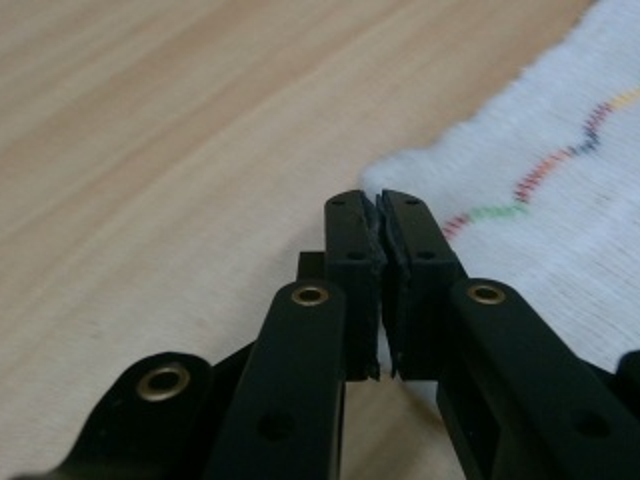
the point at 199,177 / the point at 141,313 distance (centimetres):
4.4
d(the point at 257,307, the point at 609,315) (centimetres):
8.5
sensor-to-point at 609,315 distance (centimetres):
9.4
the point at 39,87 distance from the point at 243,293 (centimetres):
10.7
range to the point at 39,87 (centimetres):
15.4
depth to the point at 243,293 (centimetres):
11.9
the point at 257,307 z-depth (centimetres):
11.7
